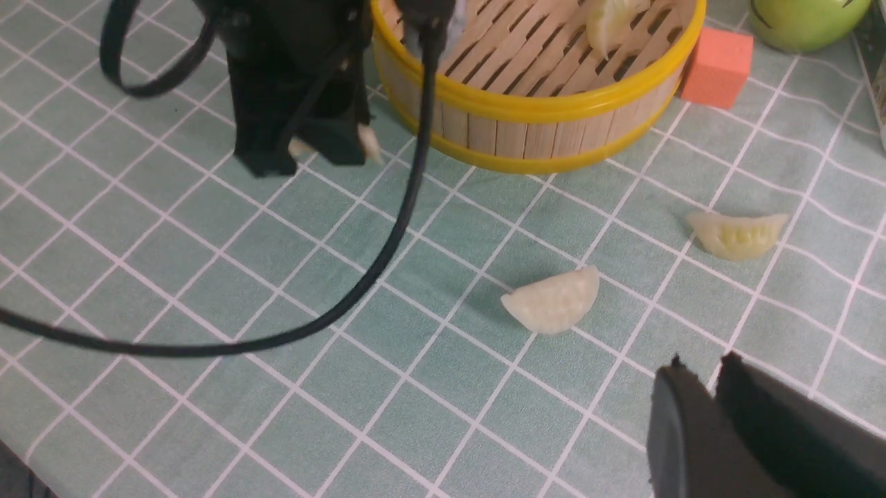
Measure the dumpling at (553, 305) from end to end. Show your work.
Actual span: about 5.2 cm
Endpoints: (516, 318), (598, 290)
Span in pixels = sqrt((598 - 516)^2 + (318 - 290)^2) = 87 px
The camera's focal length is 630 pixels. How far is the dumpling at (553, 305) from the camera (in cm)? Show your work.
Distance from the camera = focal length * actual span / span in pixels = 630 * 5.2 / 87 = 37.7 cm
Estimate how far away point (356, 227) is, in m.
0.405
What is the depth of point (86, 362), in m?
0.369
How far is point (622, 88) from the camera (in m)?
0.368
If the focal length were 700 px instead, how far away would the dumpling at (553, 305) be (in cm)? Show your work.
Distance from the camera = focal length * actual span / span in pixels = 700 * 5.2 / 87 = 41.8 cm
